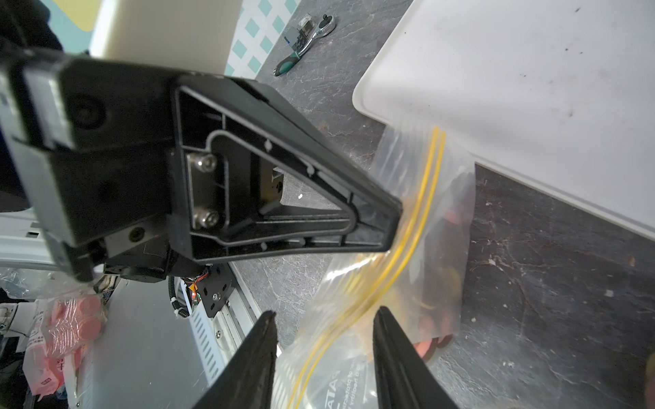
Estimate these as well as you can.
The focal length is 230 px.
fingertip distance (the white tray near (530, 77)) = 28 cm
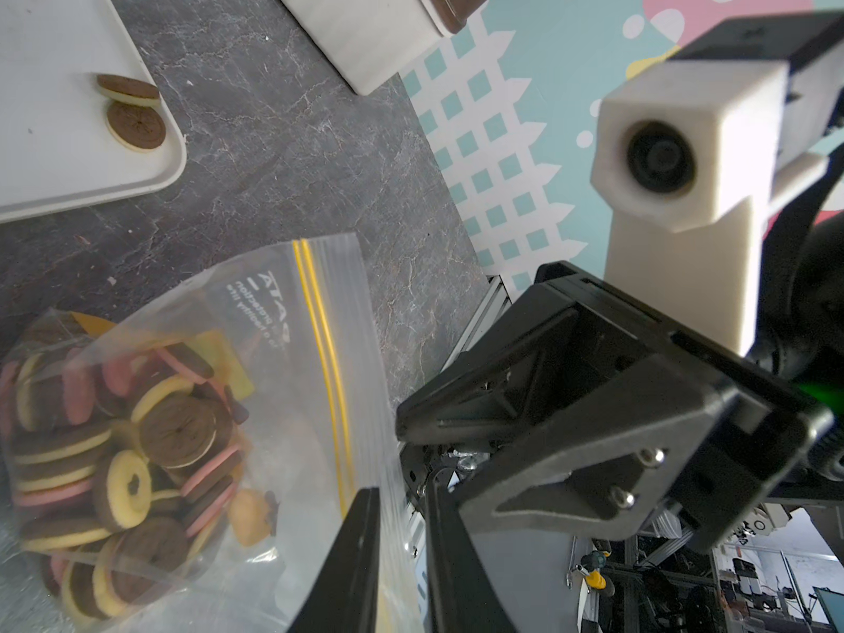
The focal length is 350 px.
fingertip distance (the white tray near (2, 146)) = 26 cm
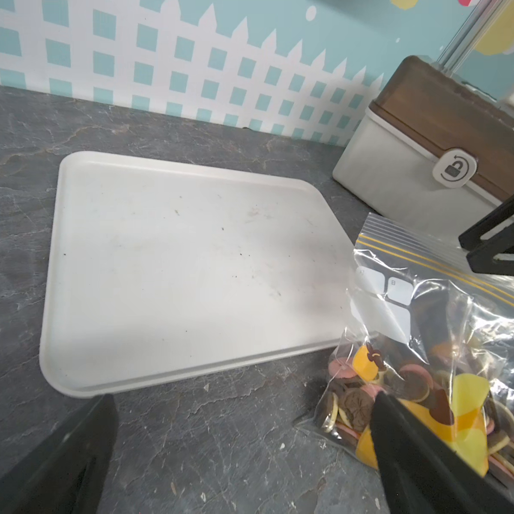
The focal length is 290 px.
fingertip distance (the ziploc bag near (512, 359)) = 31 cm
